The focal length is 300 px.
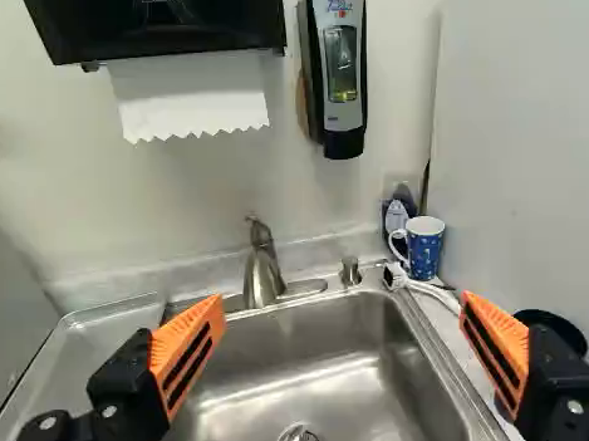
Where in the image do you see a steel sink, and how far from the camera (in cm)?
(353, 390), 69.0 cm

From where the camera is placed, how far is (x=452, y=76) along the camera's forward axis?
0.54m

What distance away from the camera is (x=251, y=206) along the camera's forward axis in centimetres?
75.2

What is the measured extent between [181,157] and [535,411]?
70.2cm

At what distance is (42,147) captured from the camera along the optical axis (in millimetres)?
636

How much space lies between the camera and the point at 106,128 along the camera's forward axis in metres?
0.64

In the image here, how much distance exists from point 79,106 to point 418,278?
0.78 metres

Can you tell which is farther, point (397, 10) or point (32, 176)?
point (32, 176)

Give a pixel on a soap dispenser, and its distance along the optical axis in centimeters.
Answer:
[338, 67], 54.0 centimeters

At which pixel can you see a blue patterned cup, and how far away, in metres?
(426, 245), 0.636 metres

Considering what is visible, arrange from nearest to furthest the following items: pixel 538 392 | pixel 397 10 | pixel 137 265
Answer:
pixel 538 392 → pixel 397 10 → pixel 137 265

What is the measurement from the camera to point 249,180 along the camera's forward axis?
722mm

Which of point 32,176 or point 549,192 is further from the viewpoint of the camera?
point 32,176

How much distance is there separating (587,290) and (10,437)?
0.88 meters

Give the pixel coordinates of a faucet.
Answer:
[261,268]

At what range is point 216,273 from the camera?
78.9 cm

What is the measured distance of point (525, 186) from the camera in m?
0.40

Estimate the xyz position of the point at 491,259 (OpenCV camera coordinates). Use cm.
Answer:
(36.5, 7.2, 50.1)

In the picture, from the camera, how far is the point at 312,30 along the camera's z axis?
0.51 m

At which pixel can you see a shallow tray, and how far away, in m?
(83, 357), 0.662 m

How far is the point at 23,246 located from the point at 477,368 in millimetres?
935

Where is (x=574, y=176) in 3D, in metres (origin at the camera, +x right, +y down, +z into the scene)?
(0.348, -0.056, 0.322)
